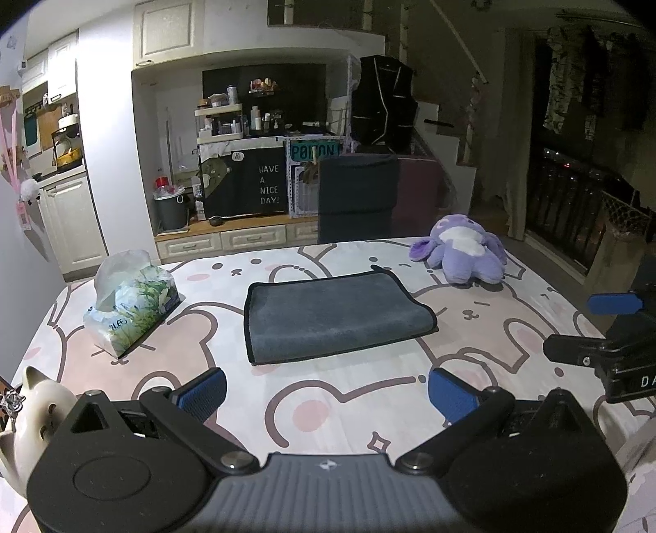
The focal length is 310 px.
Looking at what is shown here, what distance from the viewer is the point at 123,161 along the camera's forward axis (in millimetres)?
1581

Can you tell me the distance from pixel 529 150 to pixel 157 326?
3192mm

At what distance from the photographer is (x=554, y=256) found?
228.9 cm

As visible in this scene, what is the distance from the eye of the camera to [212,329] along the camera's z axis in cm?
48.7

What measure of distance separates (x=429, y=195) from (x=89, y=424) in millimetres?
2307

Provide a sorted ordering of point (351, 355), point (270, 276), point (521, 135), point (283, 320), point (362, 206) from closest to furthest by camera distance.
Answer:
1. point (351, 355)
2. point (283, 320)
3. point (270, 276)
4. point (362, 206)
5. point (521, 135)

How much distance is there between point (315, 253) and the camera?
698 mm

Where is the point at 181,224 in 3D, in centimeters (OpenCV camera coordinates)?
(-108.5, -56.5, 205.7)

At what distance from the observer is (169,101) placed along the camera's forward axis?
1779 millimetres

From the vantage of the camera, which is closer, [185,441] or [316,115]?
[185,441]

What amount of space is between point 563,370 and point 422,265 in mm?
385

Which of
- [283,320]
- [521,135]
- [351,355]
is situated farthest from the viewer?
[521,135]

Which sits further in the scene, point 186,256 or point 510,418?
point 186,256

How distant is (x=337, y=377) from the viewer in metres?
0.413

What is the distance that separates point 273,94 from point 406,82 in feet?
3.059

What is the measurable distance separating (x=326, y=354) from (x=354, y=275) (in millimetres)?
212

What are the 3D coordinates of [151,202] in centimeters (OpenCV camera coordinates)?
(-127.3, -70.5, 187.6)

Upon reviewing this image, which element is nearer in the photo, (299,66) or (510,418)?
(510,418)

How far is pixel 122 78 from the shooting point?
4.042 feet

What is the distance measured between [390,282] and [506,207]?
9.298ft

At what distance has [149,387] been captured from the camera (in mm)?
379

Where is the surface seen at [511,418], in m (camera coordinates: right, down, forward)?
(0.061, 0.039, 0.082)

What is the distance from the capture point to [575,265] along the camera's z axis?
82.39 inches
